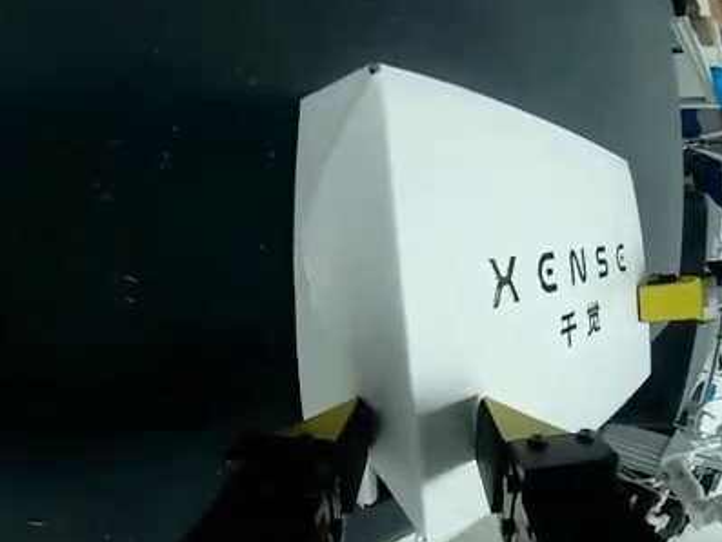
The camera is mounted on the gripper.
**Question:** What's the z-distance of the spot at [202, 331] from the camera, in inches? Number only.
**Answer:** 4.7

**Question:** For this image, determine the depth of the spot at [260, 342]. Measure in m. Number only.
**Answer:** 0.131

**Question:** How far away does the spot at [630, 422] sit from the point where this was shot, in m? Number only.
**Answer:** 0.959

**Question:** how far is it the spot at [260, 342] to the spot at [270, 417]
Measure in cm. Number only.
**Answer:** 3.0

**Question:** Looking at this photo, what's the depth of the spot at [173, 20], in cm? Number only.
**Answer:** 9.7

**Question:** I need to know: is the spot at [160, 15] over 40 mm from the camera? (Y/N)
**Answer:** Y

